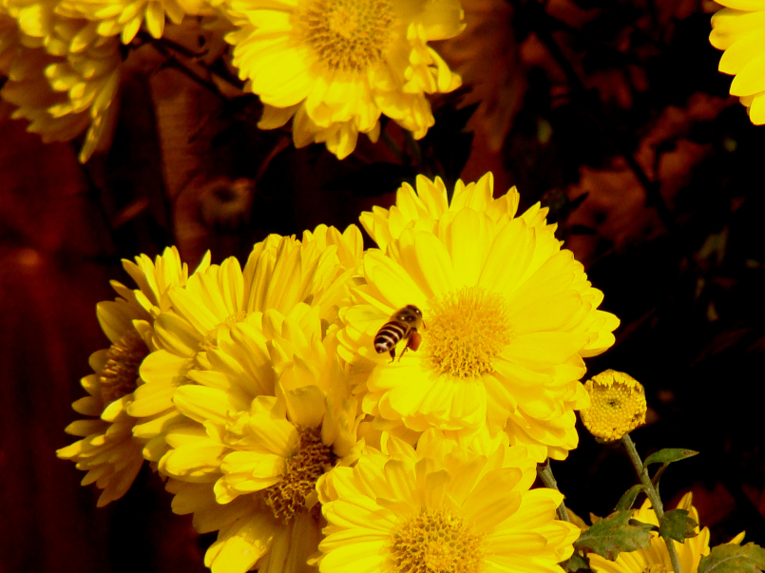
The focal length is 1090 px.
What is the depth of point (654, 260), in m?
0.305
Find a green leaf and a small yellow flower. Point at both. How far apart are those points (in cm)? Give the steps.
Green leaf: pixel (735, 565), depth ~ 21.6 cm
Small yellow flower: pixel (122, 375), depth ~ 22.2 cm
Gap across the image ~ 12.9 cm
Depth gap = 22.2 - 21.6 = 0.6 cm
Distance = sqrt(gap across the image**2 + depth gap**2) = sqrt(12.9**2 + 0.6**2) = 12.9 cm
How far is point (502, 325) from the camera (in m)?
0.201
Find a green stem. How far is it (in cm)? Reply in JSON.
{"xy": [659, 516], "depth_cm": 22.2}
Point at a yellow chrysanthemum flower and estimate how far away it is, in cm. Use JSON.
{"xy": [260, 447], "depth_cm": 18.5}
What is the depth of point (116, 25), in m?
0.235
